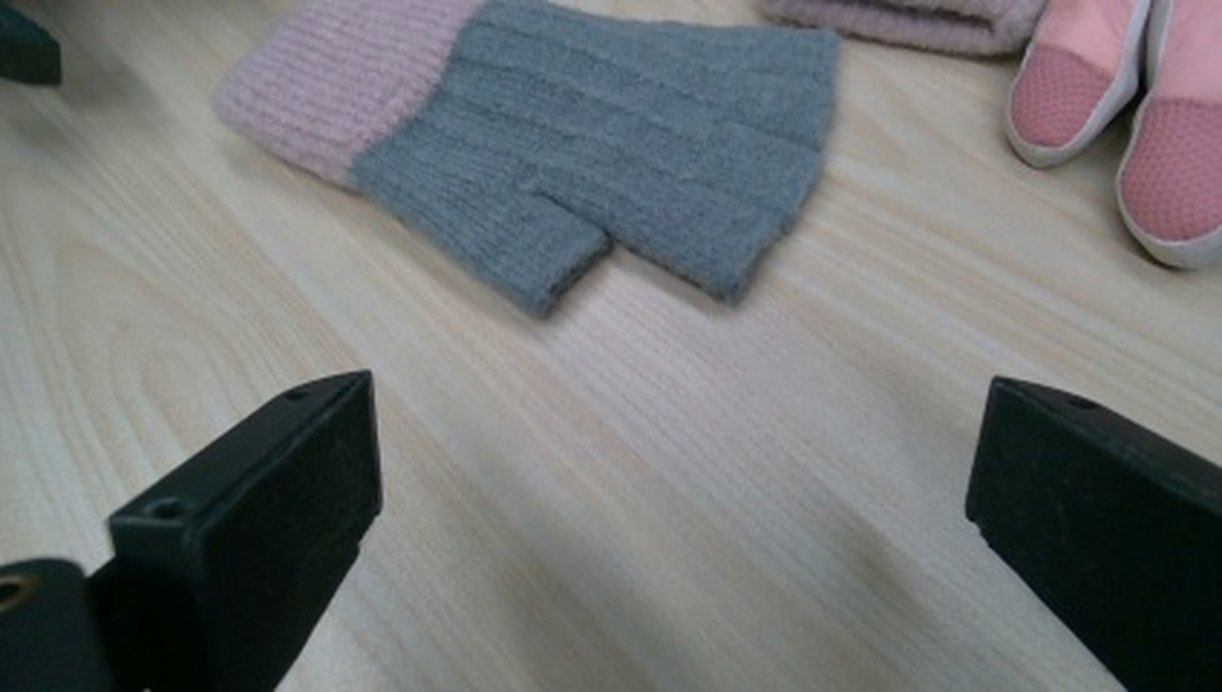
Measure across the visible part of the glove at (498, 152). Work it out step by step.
Real size ≈ 16.3 cm
Edges: (229, 123), (810, 187)
Apparent size = sqrt((810 - 229)^2 + (187 - 123)^2) = 585 px
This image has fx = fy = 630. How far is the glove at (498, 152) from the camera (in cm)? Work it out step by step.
Depth = focal length * real size / apparent size = 630 * 16.3 / 585 = 17.6 cm
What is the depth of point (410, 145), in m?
0.162
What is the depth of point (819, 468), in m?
0.125
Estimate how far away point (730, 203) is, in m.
0.152
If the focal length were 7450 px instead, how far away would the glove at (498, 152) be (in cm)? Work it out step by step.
Depth = focal length * real size / apparent size = 7450 * 16.3 / 585 = 207.6 cm
